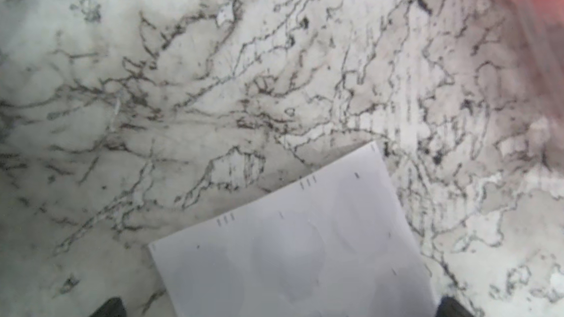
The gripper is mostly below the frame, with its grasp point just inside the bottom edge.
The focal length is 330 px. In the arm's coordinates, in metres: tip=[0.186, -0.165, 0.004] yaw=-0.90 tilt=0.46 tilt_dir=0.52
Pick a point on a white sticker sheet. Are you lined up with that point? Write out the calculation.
White sticker sheet: at (302, 287)
Where the gripper would land: (274, 311)
Gap right in the picture ≈ 0.008 m
Gap up in the picture ≈ 0.007 m
Picture right, in the arm's axes = (cos(yaw), sin(yaw)) = (cos(-0.90), sin(-0.90)) = (0.622, -0.783)
Picture up, in the arm's axes = (-sin(yaw), cos(yaw)) = (0.783, 0.622)
Move = gap right × picture right + gap up × picture up = 0.008 × (0.622, -0.783) + 0.007 × (0.783, 0.622) = (0.010, -0.002) m
New position = tip + move = (0.186, -0.165) + (0.010, -0.002) = (0.196, -0.167) m
Distance to move = √(0.010² + (-0.002)²) = 0.010 m
Lined up (within 0.02 m)? 0.010 < 0.02, so yes
